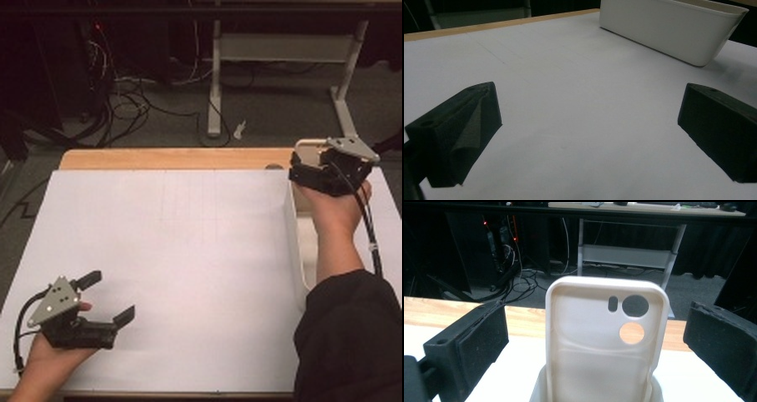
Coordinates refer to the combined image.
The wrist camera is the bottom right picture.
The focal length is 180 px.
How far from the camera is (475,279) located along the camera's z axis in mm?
1547

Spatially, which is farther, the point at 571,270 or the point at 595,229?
the point at 571,270

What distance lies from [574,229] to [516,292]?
2.547 ft

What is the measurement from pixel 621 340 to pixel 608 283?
0.05 m

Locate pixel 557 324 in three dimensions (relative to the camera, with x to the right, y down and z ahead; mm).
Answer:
(-17, 17, 138)

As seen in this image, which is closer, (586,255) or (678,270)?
(586,255)

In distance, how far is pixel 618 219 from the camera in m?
0.86

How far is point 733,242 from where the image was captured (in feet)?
5.50

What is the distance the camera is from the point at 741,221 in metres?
0.78

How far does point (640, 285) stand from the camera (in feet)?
0.39

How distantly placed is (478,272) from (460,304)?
1.24 meters

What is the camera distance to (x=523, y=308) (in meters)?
0.39

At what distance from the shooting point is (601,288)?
0.12 m

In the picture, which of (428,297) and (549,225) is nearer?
(428,297)

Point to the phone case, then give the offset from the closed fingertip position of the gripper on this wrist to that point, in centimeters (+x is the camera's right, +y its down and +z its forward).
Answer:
[606,344], offset (1.2, 2.6, 2.6)

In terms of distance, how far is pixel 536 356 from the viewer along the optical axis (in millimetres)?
270

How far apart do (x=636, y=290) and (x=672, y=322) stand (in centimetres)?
28.5

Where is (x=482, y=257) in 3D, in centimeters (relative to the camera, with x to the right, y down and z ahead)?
(-77.3, -35.3, 143.0)
